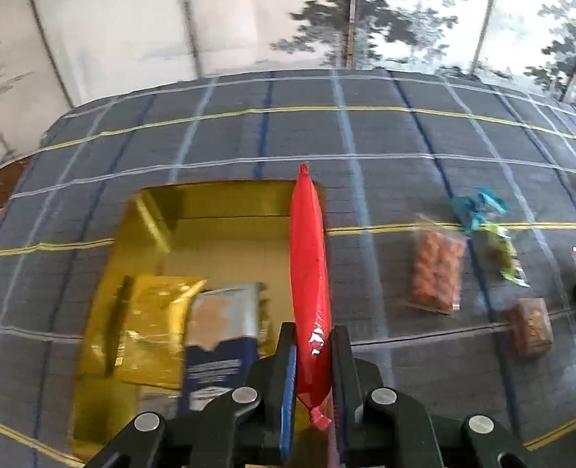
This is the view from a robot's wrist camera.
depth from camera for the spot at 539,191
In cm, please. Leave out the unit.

31.5

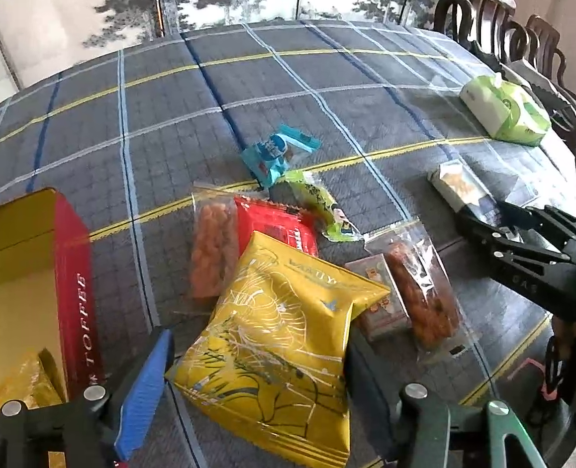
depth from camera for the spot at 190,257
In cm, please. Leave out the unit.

19.9

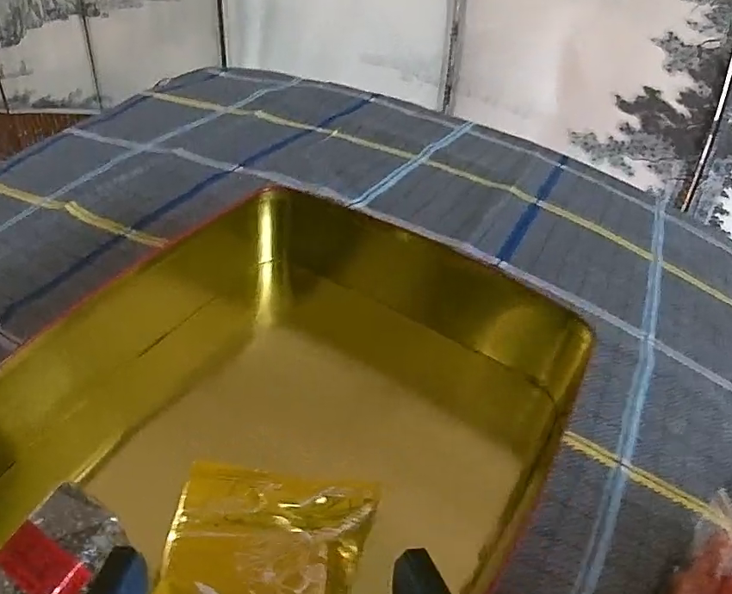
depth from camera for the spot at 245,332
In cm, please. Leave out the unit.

25.0

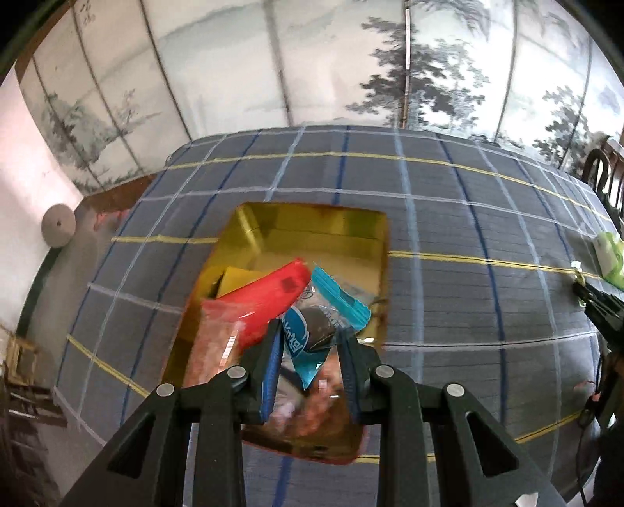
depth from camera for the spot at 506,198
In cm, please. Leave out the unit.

30.5

